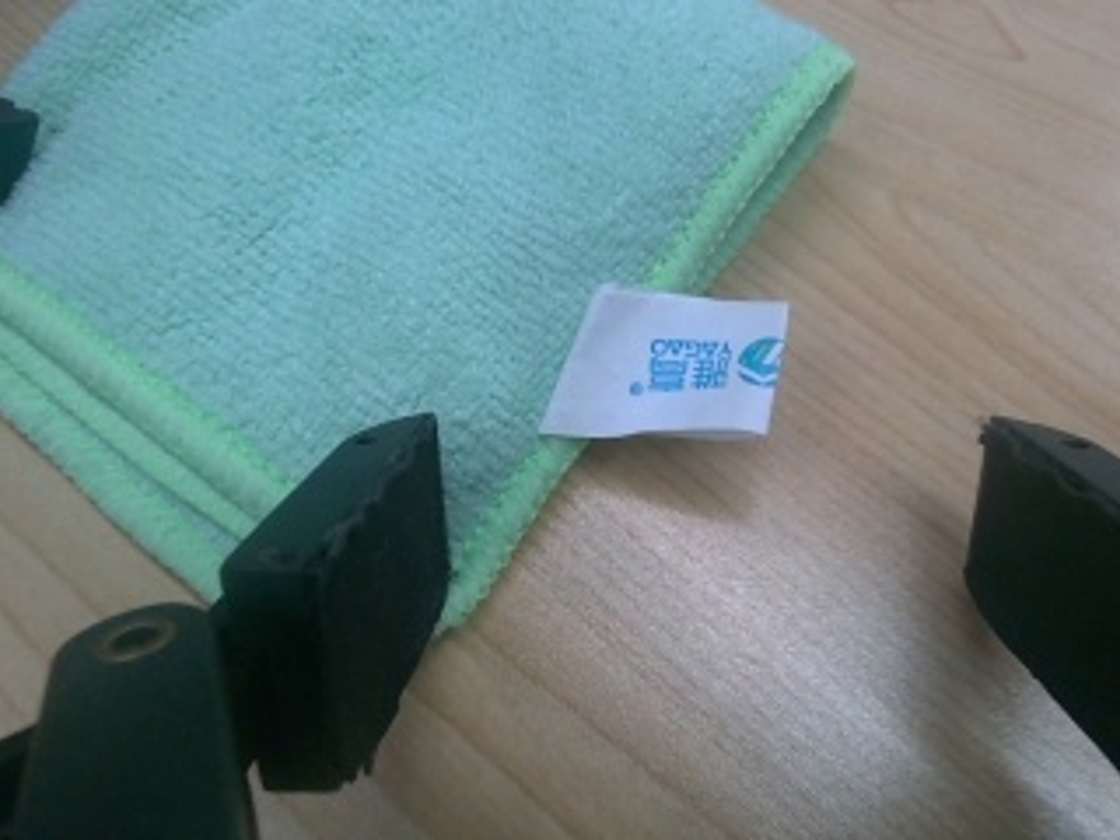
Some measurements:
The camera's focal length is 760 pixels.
The small white tag doesn't move. Which way, right or left, does the towel at (x=341, y=190) need to travel in the image to reach it?
=> right
In image coordinates, must the small white tag move up or down to reach the towel at (x=341, y=190)?
=> up
Would the small white tag be too wide for fingers opened to 3.2 cm?
=> nope
